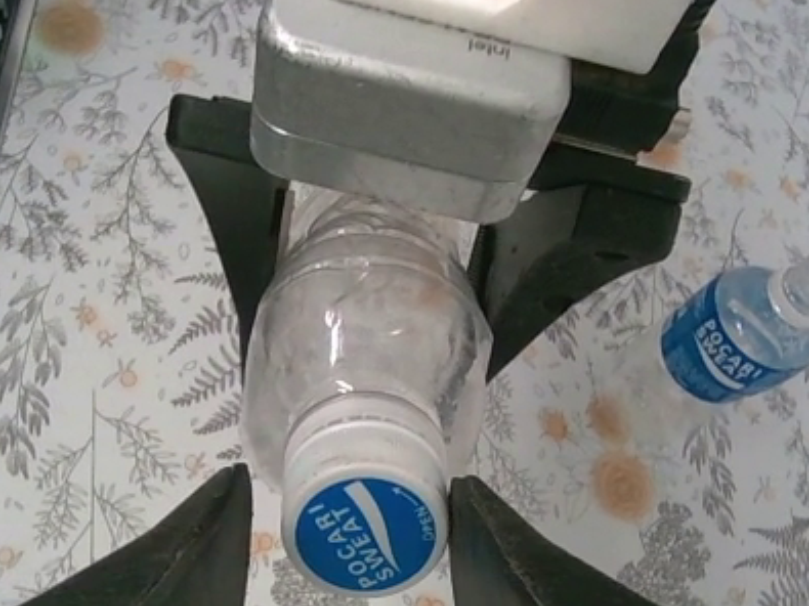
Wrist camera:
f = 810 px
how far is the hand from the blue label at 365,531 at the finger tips Approx. 11 millimetres.
